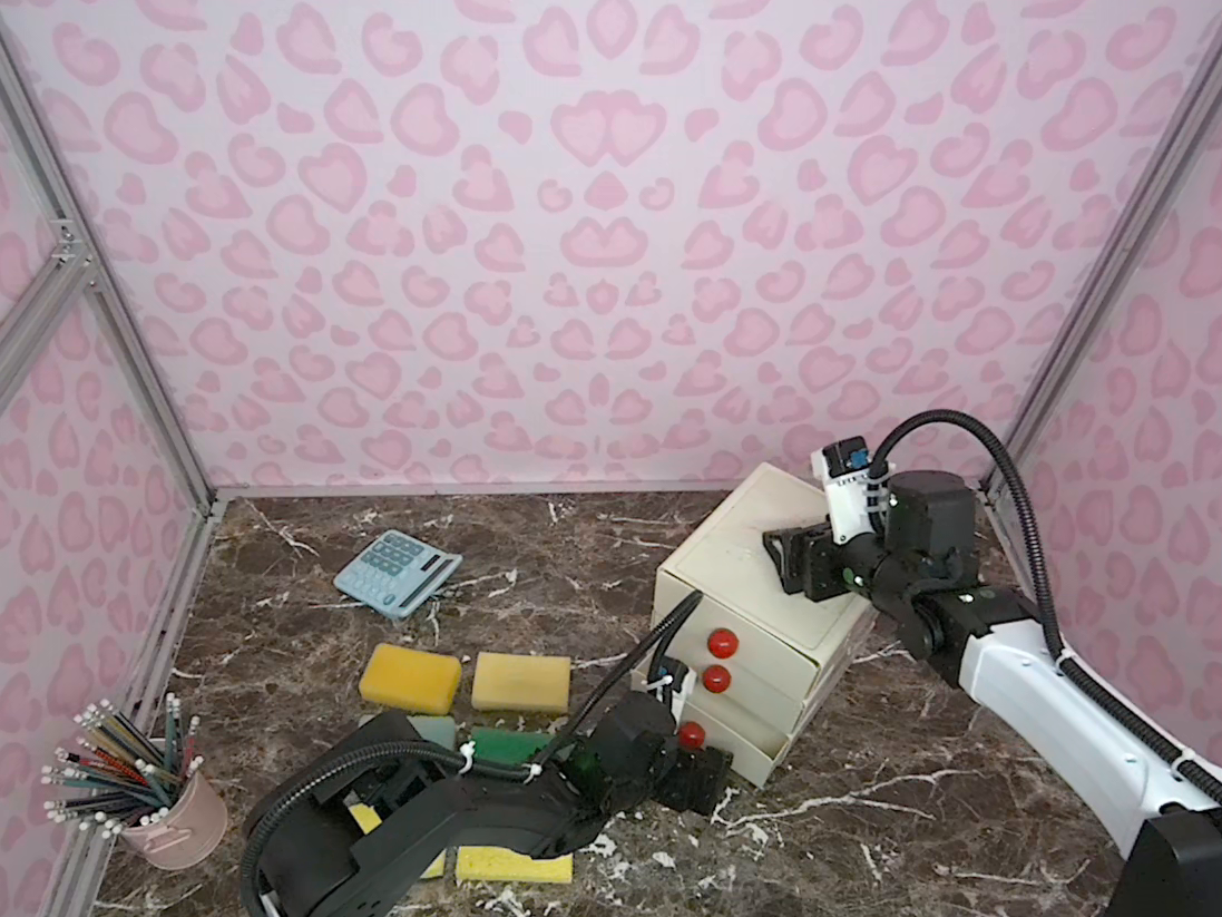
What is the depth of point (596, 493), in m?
1.242
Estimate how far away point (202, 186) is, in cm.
92.9
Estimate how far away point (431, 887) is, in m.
0.869
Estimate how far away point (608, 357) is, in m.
1.108
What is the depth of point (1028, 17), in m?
0.808
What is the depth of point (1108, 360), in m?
1.040
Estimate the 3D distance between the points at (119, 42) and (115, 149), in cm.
11.0
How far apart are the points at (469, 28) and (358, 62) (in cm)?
11.9
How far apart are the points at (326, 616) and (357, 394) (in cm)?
30.7
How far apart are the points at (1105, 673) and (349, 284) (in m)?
1.073
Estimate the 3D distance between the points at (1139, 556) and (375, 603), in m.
0.937
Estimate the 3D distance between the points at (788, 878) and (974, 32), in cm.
87.0
